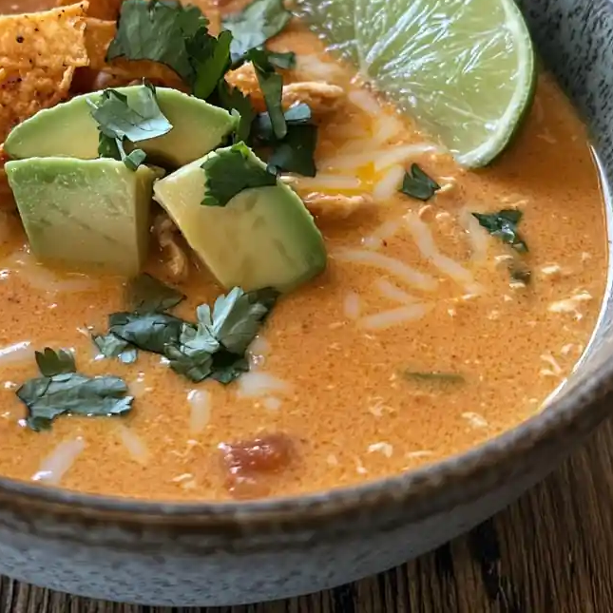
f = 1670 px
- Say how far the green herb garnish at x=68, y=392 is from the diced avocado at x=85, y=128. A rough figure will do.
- Just about 0.05 metres.
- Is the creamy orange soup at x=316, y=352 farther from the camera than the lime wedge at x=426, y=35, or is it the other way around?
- The lime wedge is further away.
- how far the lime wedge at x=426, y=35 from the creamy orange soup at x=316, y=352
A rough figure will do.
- Around 0.08 metres.
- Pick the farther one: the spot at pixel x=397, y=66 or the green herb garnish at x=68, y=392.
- The spot at pixel x=397, y=66, I'd say.
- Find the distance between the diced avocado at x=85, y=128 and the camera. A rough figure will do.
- Its depth is about 0.28 metres.
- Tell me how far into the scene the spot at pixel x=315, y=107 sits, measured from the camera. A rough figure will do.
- About 0.30 metres from the camera.
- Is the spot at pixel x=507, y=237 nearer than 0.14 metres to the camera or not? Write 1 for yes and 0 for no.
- 0
